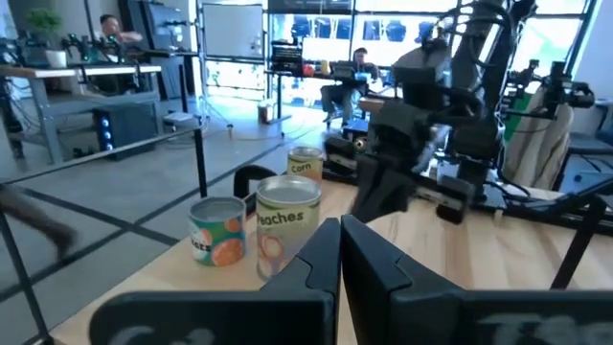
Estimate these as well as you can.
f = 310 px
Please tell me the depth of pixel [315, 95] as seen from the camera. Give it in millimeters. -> 4439
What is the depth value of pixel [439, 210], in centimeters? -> 36
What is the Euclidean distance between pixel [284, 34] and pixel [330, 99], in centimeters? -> 119
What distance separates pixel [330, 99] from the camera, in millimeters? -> 3769
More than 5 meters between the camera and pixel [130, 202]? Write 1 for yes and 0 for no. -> 0
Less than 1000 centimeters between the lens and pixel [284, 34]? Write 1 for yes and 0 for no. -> 1
